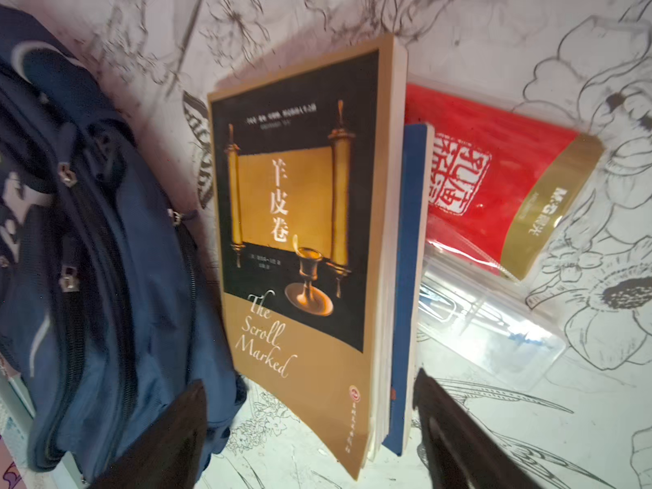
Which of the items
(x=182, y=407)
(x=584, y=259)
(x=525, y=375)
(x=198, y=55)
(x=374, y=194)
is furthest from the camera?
(x=198, y=55)

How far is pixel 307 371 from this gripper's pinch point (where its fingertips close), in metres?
0.089

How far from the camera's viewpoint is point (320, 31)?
18.0cm

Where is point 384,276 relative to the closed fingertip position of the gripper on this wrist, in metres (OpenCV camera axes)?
(0.036, -0.033, 0.045)

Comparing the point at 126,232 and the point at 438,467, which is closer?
the point at 438,467

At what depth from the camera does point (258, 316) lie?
20.5 cm

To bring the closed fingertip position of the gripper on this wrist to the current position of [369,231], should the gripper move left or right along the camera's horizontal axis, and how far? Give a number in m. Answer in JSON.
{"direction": "right", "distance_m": 0.028}

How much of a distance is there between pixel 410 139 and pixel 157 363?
20.8 centimetres

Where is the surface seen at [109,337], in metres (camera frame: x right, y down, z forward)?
(-0.162, 0.065, 0.197)

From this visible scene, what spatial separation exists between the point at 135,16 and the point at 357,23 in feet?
0.653

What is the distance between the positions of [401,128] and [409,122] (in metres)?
0.040

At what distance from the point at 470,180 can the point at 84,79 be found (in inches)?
11.71

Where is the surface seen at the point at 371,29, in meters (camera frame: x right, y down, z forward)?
(0.027, -0.125, 0.170)

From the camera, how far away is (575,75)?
0.474ft

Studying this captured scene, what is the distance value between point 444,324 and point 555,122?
0.123 metres

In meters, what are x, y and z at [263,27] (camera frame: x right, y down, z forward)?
(-0.045, -0.145, 0.191)

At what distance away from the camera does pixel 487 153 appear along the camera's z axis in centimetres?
15.7

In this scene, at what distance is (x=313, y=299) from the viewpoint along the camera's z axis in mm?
169

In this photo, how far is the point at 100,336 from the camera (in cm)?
20.8

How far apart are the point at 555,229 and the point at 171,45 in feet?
0.980

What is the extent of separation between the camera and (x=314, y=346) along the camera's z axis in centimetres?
17.3

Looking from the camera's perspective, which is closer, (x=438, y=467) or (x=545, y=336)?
(x=438, y=467)

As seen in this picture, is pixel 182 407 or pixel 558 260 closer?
pixel 182 407

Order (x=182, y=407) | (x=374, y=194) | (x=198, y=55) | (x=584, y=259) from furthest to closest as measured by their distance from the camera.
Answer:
1. (x=198, y=55)
2. (x=584, y=259)
3. (x=374, y=194)
4. (x=182, y=407)

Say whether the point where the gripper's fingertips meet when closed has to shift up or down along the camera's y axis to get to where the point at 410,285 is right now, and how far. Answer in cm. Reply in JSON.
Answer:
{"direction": "up", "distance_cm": 2.8}

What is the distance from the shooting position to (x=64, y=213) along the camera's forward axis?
21.6 centimetres

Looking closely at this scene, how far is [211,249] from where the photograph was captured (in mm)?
246
